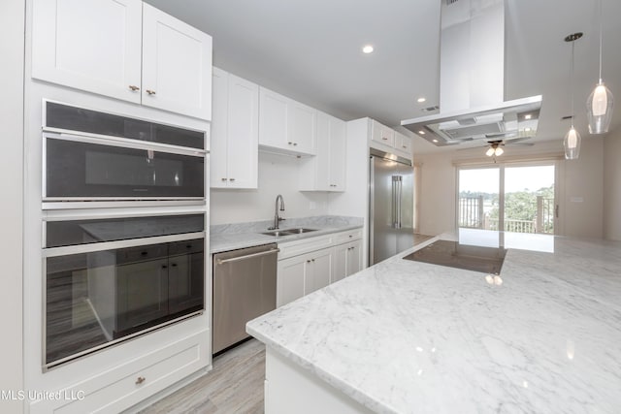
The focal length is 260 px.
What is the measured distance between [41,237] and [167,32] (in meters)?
1.32

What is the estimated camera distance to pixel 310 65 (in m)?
2.54

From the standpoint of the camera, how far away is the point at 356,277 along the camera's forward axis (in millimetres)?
1237

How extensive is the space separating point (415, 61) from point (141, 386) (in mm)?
3293

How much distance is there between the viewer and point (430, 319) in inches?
32.1

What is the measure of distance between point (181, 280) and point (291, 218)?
1.81m

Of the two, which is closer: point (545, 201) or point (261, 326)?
point (261, 326)

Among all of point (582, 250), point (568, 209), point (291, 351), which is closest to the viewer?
point (291, 351)

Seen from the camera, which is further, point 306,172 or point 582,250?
point 306,172

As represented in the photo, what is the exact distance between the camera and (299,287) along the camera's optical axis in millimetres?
2582

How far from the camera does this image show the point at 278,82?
9.59 ft

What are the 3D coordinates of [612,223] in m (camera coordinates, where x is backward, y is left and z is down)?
(-4.61, -5.45, 0.30)

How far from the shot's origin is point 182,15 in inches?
73.5

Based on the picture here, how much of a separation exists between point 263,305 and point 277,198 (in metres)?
1.27

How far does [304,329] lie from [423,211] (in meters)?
7.60

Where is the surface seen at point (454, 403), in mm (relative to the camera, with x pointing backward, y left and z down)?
(-479, -270, 369)

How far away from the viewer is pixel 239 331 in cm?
206

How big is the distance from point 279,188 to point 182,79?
5.58ft

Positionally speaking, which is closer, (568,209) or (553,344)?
(553,344)

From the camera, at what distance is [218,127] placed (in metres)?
2.14

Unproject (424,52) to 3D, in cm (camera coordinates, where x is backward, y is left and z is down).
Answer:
(-229, -102, -138)

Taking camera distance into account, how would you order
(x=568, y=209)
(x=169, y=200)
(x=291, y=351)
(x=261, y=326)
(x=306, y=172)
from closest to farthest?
(x=291, y=351) < (x=261, y=326) < (x=169, y=200) < (x=306, y=172) < (x=568, y=209)

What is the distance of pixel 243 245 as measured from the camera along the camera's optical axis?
2.06m
